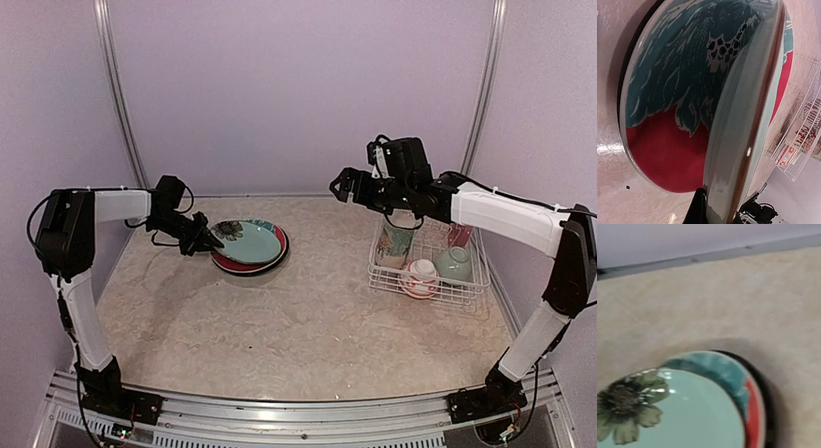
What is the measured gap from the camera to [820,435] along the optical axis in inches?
14.08

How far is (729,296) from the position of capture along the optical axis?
53.2cm

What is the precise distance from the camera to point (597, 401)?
1.515 feet

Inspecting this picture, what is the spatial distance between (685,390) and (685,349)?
103 millimetres

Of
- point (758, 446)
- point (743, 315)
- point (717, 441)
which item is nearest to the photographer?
point (758, 446)

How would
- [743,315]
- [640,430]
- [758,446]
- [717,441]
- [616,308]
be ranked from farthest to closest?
[616,308]
[743,315]
[640,430]
[717,441]
[758,446]

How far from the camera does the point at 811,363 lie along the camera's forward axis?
40.3 cm

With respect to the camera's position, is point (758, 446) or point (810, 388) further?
point (810, 388)

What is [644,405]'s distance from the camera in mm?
451

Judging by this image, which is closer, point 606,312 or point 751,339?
point 751,339

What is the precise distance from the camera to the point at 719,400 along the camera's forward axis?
0.41m

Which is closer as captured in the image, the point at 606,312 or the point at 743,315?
the point at 743,315

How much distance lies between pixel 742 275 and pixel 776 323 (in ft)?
0.36

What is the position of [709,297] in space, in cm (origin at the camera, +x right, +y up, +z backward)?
(0.0, 5.3, -55.7)

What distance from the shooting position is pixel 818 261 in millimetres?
470

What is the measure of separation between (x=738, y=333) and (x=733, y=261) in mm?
130

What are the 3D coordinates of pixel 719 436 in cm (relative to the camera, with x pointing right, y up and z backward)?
(0.9, -9.8, -38.9)

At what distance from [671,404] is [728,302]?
0.16 meters

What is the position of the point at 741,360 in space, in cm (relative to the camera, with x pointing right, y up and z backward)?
(3.4, -2.6, -42.0)

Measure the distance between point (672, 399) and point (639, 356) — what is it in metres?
0.16

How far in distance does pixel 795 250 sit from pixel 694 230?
18.3 cm

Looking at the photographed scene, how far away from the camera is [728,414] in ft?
1.28

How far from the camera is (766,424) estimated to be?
0.36 m
